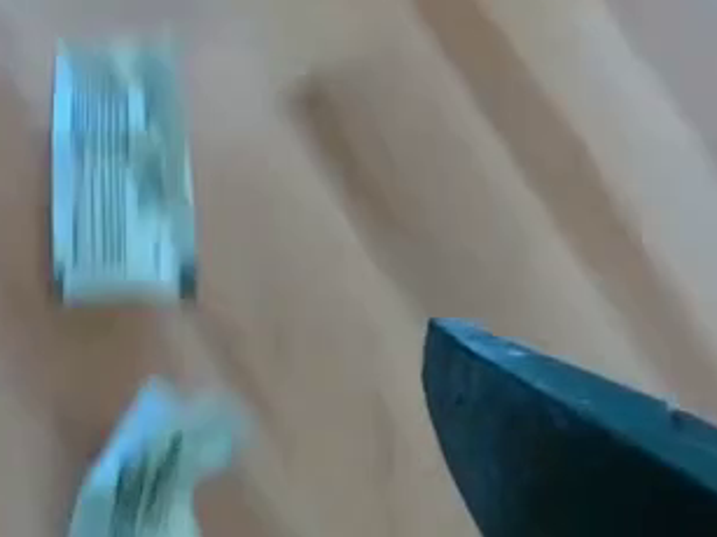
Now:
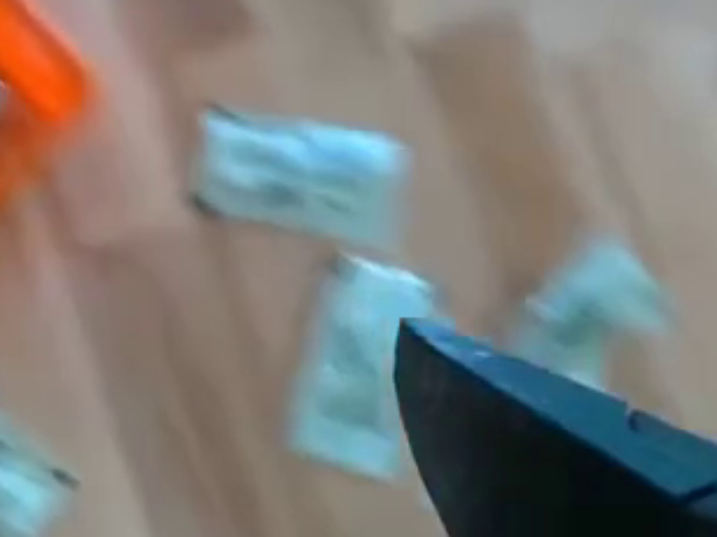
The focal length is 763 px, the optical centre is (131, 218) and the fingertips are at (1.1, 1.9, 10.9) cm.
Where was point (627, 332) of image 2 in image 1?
[216, 470]
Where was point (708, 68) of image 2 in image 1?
[262, 94]
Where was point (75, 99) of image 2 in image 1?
out of view
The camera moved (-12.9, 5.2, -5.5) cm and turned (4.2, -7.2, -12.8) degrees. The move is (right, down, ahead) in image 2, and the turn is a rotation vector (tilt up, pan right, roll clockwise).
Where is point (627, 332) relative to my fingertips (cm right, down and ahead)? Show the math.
Match in image 1: (216, 470)
Lens distortion: small
Corrected for the turn = (216, 470) rotated by (-4.2, 7.2, 12.8) degrees = (250, 563)
Disparity in x = 250 − 627 = -377 px
Pixels from centre = 250 − 131 = 119 px
Depth = (focal length × move right − pixels from centre × move ahead) / disparity = (763 × (-12.9) − 119 × (-5.5)) / (-377) = (-9842.7 − (-654.5)) / (-377) = -9188.2 / (-377) = 24.4 cm
Right of the camera ≈ 16.1 cm
Down from the camera ≈ 3.7 cm
Offset = (right, down, depth) − fingertips = (16.1, 3.7, 24.4) − (1.1, 1.9, 10.9) = (15.0, 1.8, 13.5) cm
If I closed now, would that point be between the fingertips? no
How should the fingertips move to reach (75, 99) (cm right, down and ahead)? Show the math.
Match in image 1: out of view, so can't triangulate
Depth ≈ 19.8 cm
Right of the camera = (x − centre x) × depth / focal length = (75 − 131) × 19.8 / 763 = -1.5 cm
Down from the camera = (y − centre y) × depth / focal length = (99 − 218) × 19.8 / 763 = -3.1 cm
Offset = (right, down, depth) − fingertips = (-1.5, -3.1, 19.8) − (1.1, 1.9, 10.9) = (-2.6, -5.0, 8.9) cm
If I closed now, would that point be between the fingertips? no
